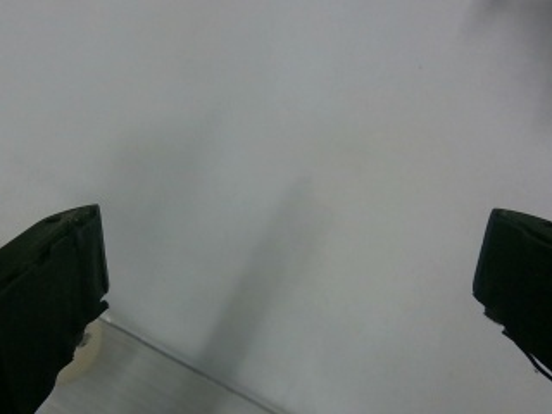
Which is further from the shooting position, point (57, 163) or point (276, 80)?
point (276, 80)

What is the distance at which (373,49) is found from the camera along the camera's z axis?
278mm

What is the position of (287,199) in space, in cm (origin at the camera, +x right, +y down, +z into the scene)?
(0.7, -0.5, 23.1)

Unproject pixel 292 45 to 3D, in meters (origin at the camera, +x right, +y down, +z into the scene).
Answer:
(0.011, -0.117, 0.271)

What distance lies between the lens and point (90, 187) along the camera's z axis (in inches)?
8.66

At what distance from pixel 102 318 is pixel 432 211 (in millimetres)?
204

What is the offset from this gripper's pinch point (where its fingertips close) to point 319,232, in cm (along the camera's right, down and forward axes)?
(2.3, 0.7, 11.3)

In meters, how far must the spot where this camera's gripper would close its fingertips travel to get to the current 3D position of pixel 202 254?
0.112

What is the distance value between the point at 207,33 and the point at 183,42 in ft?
0.062

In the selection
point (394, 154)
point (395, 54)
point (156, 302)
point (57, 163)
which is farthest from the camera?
point (395, 54)

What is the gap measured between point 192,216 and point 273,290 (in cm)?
6.4

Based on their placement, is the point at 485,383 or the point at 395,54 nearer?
the point at 485,383

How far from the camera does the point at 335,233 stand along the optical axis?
22.7 cm

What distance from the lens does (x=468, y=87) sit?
27.5 cm

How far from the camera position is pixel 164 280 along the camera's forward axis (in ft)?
0.679

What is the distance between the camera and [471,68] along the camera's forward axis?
0.922 ft

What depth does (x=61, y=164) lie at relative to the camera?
0.730 ft

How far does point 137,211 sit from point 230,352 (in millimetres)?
97

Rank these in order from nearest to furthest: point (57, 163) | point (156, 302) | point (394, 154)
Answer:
point (156, 302), point (57, 163), point (394, 154)

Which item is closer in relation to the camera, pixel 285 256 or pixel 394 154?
pixel 285 256

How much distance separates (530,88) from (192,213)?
0.844 feet

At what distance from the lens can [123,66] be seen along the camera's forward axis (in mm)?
251

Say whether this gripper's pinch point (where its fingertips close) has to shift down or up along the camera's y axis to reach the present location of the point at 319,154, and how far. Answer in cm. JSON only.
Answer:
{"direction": "up", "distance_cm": 4.2}

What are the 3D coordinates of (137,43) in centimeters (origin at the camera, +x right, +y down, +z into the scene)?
(-9.8, -11.5, 25.8)

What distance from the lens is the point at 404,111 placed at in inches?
10.31

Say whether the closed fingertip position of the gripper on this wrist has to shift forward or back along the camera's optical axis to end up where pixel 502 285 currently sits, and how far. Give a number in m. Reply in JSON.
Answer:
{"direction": "back", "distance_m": 0.030}

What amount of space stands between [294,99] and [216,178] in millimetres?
78
